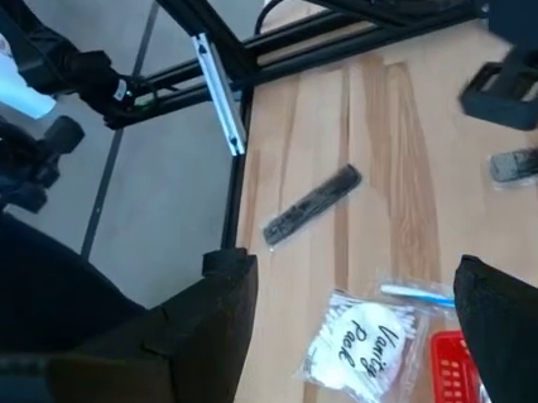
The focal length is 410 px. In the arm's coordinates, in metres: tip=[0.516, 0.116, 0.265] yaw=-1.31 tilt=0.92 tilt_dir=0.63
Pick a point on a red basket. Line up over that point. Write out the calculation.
Red basket: pixel (456, 377)
Spot straight below the gripper: (476, 367)
Offset right in the picture ≈ -0.015 m
Offset up in the picture ≈ -0.009 m
Picture right, in the arm's axes = (cos(yaw), sin(yaw)) = (cos(-1.31), sin(-1.31)) = (0.258, -0.966)
Picture up, in the arm's axes = (-sin(yaw), cos(yaw)) = (0.966, 0.258)
Move = offset right × picture right + offset up × picture up = -0.015 × (0.258, -0.966) + (-0.009) × (0.966, 0.258) = (-0.013, 0.012) m
Target = tip + move = (0.516, 0.116) + (-0.013, 0.012) = (0.503, 0.128) m
Distance to move = √((-0.013)² + 0.012²) = 0.018 m
Lined up to begin with (within 0.02 m)? 0.018 < 0.02, so yes
